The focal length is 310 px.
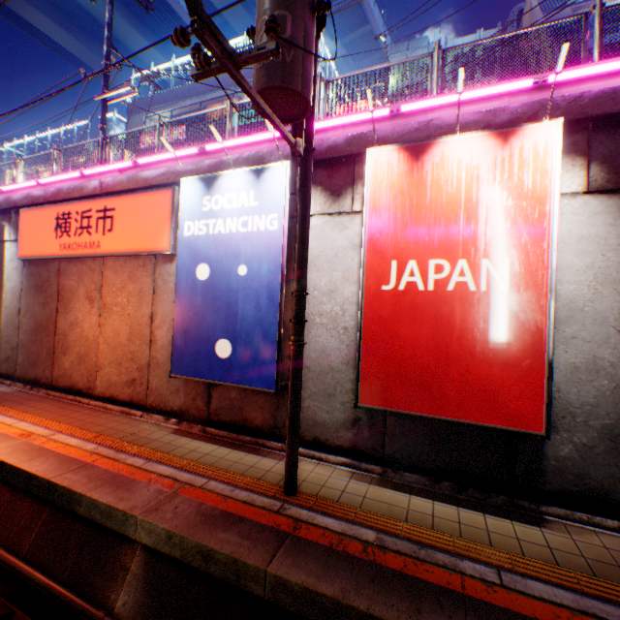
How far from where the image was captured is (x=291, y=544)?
3801 mm

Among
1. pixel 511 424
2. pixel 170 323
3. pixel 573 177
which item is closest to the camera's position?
pixel 511 424

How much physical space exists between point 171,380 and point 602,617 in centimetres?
793

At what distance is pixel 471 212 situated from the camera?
4660 mm

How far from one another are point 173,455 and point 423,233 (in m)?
6.00

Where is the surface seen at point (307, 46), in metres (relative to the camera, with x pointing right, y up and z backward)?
(-0.03, 3.34, -3.93)

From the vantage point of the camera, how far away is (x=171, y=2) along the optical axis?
98.1 ft

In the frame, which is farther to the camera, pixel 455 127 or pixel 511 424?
pixel 455 127

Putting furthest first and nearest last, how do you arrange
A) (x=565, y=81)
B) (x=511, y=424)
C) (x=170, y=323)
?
(x=170, y=323), (x=565, y=81), (x=511, y=424)

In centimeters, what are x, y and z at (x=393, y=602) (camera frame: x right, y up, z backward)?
(84, -292, -310)

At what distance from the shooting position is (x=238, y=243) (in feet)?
20.5

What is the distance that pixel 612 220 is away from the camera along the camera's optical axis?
4547 mm

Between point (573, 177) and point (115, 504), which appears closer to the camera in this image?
point (115, 504)

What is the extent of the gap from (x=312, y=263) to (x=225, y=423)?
4.11m

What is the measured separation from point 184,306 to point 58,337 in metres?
5.76

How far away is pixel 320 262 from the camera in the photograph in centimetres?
629

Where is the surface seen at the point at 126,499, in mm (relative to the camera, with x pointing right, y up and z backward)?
(-2686, -2771, -4535)

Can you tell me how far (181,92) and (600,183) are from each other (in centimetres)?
2645

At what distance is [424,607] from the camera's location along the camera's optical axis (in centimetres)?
305

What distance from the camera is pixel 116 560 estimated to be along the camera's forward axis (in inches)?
167

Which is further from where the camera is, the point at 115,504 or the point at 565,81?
the point at 565,81

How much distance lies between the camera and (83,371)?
29.5 feet

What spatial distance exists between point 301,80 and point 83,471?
6.85m
